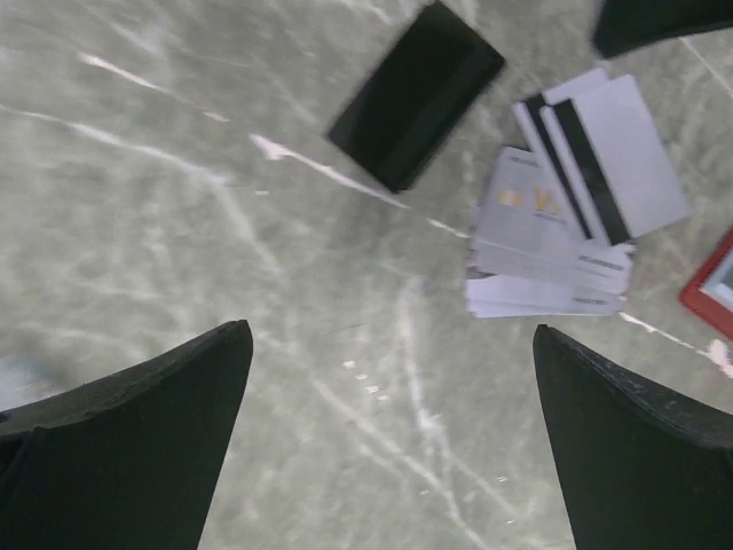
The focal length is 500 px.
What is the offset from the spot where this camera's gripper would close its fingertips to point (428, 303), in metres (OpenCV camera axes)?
(0.030, -0.002, 0.146)

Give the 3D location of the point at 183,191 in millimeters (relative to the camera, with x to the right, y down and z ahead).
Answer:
(-109, -50, 309)

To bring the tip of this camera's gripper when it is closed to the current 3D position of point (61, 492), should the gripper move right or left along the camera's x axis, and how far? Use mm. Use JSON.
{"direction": "left", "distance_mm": 51}

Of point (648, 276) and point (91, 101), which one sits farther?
point (91, 101)

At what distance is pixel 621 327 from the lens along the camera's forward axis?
0.916ft

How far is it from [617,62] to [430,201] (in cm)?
12.9

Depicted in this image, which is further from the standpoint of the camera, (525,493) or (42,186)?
(42,186)

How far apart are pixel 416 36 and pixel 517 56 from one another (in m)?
0.06

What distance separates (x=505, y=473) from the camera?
0.30 meters

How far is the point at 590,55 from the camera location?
0.866 ft

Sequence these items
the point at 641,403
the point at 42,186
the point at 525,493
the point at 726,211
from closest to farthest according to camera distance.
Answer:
the point at 641,403 < the point at 726,211 < the point at 525,493 < the point at 42,186

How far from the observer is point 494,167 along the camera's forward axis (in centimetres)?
27.8

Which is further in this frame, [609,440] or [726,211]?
[726,211]

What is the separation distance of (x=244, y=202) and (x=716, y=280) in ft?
0.91

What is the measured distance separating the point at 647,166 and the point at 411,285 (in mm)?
148

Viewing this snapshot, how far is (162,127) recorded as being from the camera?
306 mm

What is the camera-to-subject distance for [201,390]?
11.9cm

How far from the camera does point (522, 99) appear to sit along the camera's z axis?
27.2 cm

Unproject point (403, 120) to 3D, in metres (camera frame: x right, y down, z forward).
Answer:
(0.021, -0.086, 0.276)

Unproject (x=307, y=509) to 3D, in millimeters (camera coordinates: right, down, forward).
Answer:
(-38, 152, 324)

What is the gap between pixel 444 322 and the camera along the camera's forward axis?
11.61 inches

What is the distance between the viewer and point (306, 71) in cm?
28.9

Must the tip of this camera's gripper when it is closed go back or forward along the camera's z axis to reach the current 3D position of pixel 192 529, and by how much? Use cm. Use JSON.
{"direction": "back", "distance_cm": 3.3}

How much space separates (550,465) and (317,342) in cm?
16.3

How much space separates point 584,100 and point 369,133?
4.77 inches

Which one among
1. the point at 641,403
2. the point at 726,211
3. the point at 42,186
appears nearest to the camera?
the point at 641,403

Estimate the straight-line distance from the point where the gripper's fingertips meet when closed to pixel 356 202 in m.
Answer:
0.16
